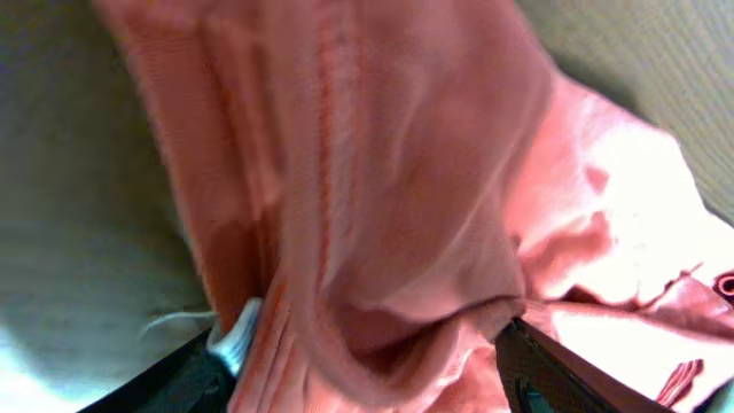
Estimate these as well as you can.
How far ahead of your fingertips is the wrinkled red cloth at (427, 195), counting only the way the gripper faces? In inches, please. Around 0.4 in
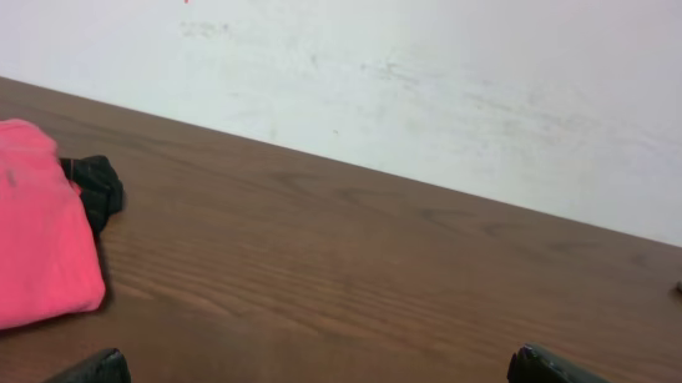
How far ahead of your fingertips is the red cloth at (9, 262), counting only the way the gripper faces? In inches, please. Around 6.0 in
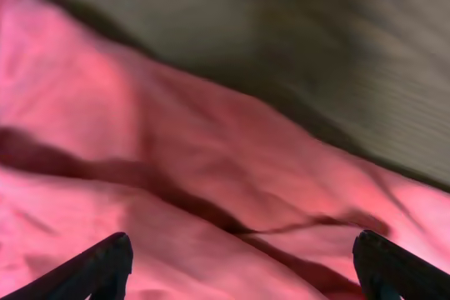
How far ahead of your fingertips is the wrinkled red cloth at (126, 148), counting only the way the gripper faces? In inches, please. Around 2.6 in
